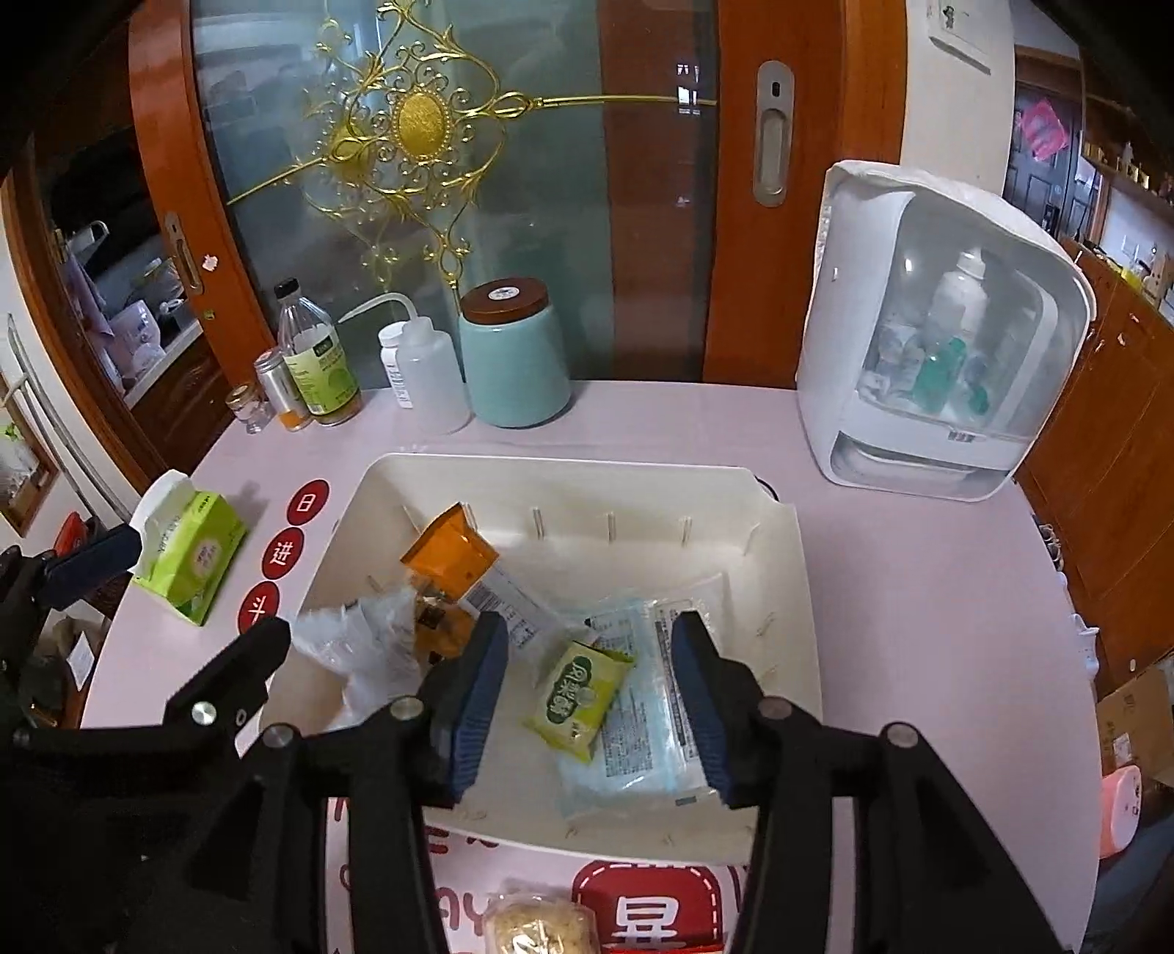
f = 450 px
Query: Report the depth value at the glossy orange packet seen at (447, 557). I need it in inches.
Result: 10.8in
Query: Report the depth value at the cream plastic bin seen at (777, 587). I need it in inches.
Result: 11.1in
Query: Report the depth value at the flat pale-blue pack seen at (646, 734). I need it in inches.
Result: 9.5in
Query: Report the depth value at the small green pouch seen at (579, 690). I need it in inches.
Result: 10.0in
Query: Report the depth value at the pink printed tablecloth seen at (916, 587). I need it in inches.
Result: 12.5in
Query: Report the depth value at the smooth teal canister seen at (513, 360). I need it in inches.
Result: 16.1in
